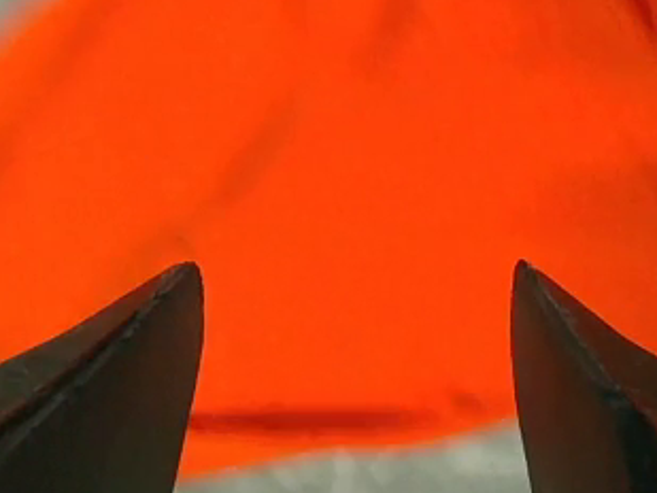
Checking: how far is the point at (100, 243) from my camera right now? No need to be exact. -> about 33 centimetres
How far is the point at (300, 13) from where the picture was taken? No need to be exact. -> about 28 centimetres
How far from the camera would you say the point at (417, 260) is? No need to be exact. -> about 29 centimetres
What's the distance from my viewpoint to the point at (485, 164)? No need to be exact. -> about 28 centimetres
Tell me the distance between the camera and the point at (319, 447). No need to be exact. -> about 33 centimetres
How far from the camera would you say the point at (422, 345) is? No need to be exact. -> about 30 centimetres
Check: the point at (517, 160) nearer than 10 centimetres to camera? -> nope
